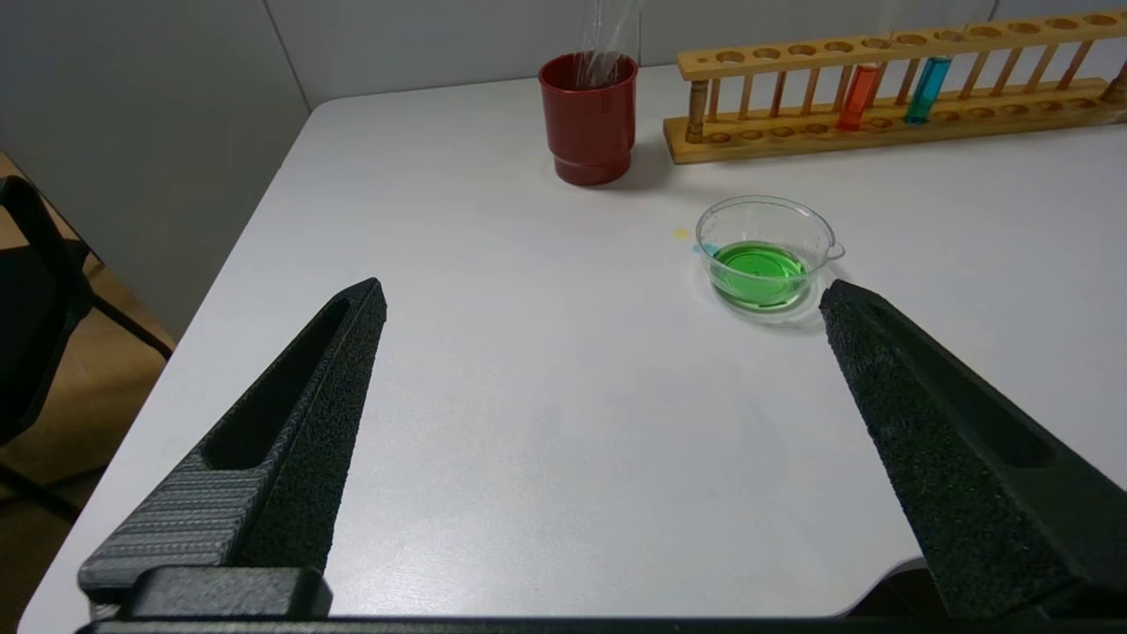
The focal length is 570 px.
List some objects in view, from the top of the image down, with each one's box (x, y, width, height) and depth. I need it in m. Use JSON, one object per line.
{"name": "wooden test tube rack", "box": [664, 10, 463, 154], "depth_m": 0.558}
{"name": "red cup", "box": [539, 53, 99, 133], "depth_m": 0.462}
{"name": "blue test tube", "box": [904, 57, 47, 67], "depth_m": 0.476}
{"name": "red test tube", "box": [836, 65, 42, 65], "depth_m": 0.472}
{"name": "black chair", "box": [0, 176, 171, 346], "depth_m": 1.010}
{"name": "glass dish", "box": [696, 195, 148, 118], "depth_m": 0.412}

